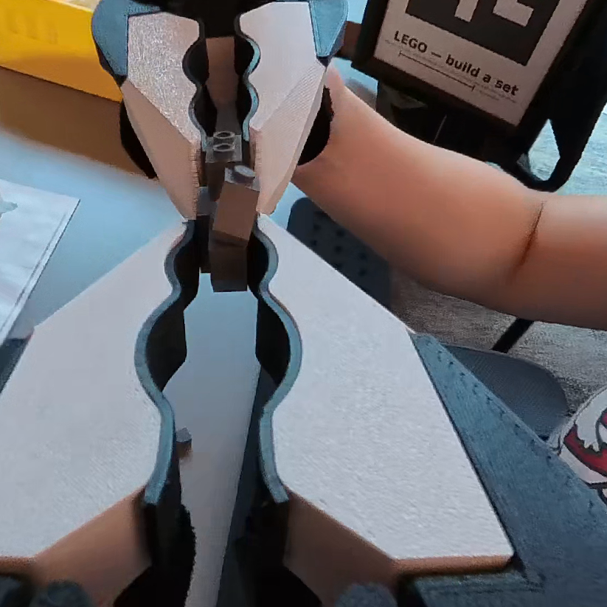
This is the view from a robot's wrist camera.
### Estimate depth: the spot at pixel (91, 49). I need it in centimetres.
58.2 centimetres from the camera.

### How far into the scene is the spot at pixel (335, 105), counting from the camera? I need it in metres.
Maybe 0.316 metres.

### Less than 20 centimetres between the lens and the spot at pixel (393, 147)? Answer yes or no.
no

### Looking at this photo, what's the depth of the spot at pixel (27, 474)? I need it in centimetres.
The depth is 7.0 centimetres.

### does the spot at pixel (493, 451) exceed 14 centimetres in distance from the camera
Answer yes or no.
no

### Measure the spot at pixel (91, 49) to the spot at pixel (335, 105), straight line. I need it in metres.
It comes to 0.391 metres.

